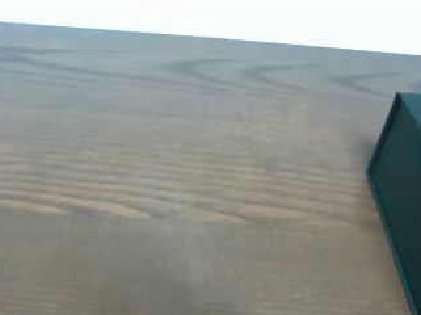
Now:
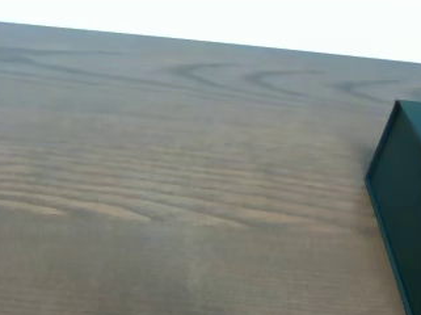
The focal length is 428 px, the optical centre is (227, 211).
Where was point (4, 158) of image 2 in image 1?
[4, 157]
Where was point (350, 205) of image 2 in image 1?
[352, 198]
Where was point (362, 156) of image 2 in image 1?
[363, 150]
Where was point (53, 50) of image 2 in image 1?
[51, 49]
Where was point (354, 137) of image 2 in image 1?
[355, 130]
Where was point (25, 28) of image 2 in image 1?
[23, 27]
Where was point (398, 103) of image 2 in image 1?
[398, 95]
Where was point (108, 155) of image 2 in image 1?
[108, 153]
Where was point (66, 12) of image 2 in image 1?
[64, 10]
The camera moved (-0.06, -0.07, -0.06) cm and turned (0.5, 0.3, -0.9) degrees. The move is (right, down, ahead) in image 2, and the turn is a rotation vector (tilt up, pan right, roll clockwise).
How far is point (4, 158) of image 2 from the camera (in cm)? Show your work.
Match in image 1: (4, 157)
Lens distortion: small
Corrected for the turn = (4, 157) rotated by (-0.5, -0.3, 0.9) degrees = (2, 157)
Disparity in x = 2 - 4 = -2 px, too small to triangulate
Depth by eye ~ 35.6 cm
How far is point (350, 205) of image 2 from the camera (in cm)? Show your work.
Match in image 1: (352, 198)
Lens distortion: small
Corrected for the turn = (352, 198) rotated by (-0.5, -0.3, 0.9) degrees = (350, 204)
Disparity in y = 204 - 205 = -1 px, too small to triangulate
Depth by eye ~ 35.9 cm
